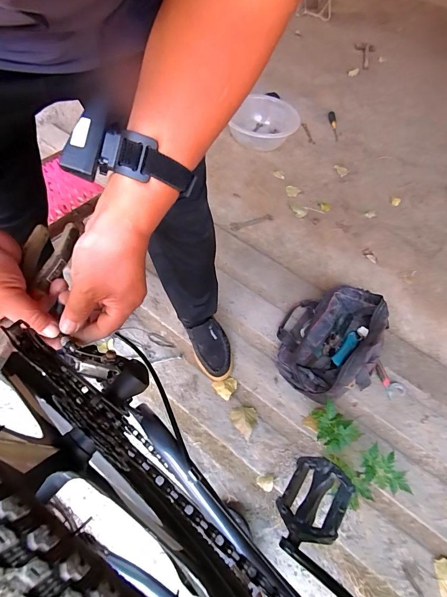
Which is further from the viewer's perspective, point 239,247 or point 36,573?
point 239,247

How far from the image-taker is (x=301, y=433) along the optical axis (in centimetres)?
79.8

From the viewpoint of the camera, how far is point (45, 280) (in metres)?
0.336

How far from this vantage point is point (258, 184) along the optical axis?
133.4 cm

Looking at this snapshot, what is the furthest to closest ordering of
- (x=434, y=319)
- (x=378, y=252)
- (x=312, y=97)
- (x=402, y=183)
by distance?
(x=312, y=97) > (x=402, y=183) > (x=378, y=252) > (x=434, y=319)

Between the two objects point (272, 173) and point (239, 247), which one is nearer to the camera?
point (239, 247)

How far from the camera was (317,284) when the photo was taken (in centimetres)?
104.6

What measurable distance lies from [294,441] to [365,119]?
5.494ft

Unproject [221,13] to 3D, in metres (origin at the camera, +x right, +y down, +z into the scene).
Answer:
(-0.002, -0.199, 0.226)

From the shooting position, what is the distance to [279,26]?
0.236 meters

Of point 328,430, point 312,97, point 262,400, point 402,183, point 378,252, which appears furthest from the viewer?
point 312,97

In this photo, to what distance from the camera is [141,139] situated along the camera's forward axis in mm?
271

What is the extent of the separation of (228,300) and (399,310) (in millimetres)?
547

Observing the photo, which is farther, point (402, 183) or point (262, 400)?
point (402, 183)

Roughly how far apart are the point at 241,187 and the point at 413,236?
690 millimetres

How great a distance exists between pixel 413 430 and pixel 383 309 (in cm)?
30.9

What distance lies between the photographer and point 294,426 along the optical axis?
810 mm

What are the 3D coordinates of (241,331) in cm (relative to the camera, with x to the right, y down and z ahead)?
(5.3, 9.8, 95.9)

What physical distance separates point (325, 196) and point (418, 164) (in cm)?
55.7

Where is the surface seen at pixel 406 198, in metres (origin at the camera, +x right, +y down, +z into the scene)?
(0.750, -0.409, 1.324)

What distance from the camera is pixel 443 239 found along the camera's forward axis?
1.223 meters

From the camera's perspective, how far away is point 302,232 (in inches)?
48.20

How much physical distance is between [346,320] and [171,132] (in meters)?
0.834
